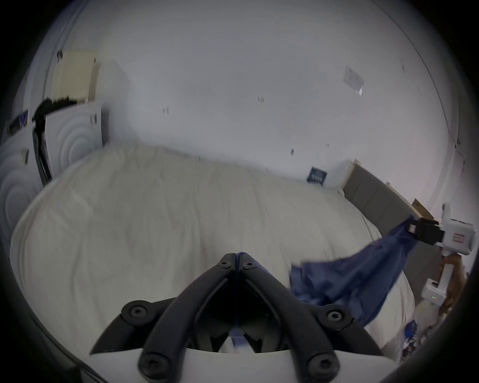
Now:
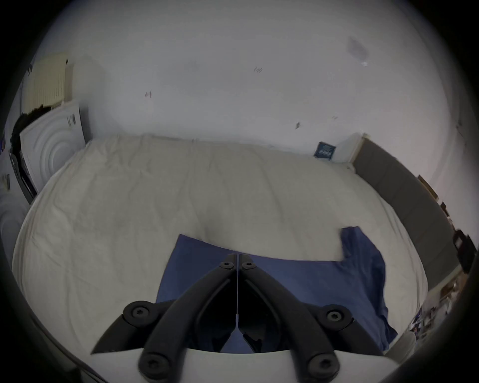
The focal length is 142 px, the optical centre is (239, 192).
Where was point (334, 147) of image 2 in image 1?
[326, 173]
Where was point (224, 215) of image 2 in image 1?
[218, 216]
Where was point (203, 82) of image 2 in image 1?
[213, 109]
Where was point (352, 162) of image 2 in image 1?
[342, 188]
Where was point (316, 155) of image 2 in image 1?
[308, 180]
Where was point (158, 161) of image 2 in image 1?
[169, 171]
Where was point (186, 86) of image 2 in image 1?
[199, 110]
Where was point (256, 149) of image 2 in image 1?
[252, 171]
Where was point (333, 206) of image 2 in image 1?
[313, 221]
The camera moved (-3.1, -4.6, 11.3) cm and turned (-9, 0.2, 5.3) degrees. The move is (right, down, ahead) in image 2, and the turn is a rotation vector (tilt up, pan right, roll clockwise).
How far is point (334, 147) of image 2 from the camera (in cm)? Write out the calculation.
Same point in image 1: (326, 173)
Lens distortion: too large to triangulate
Depth by eye ~ 93.7 cm
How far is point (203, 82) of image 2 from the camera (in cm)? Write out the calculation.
Same point in image 1: (213, 109)
Lens distortion: too large to triangulate
Depth by eye ~ 62.8 cm
